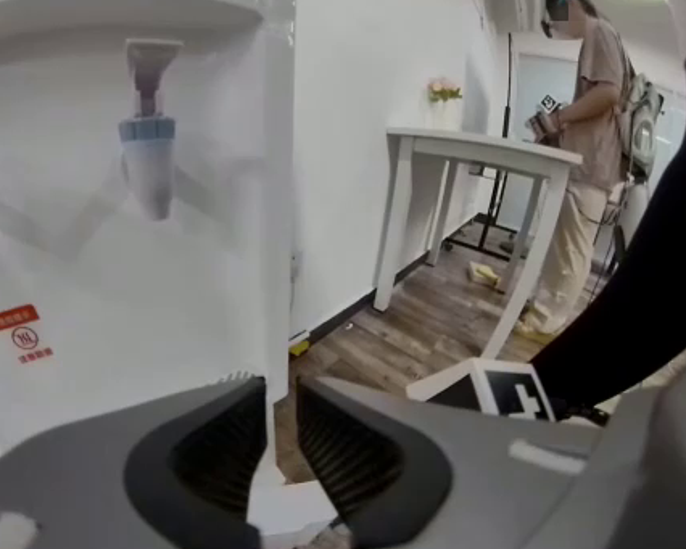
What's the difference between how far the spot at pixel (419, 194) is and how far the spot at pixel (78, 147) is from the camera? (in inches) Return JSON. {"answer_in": 44.6}
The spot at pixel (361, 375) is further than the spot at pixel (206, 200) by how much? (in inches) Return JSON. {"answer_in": 25.7}
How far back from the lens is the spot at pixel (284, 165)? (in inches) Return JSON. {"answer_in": 5.9}
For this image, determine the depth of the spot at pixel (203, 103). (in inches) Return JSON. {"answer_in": 4.2}
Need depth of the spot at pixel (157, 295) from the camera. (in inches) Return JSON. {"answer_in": 5.4}
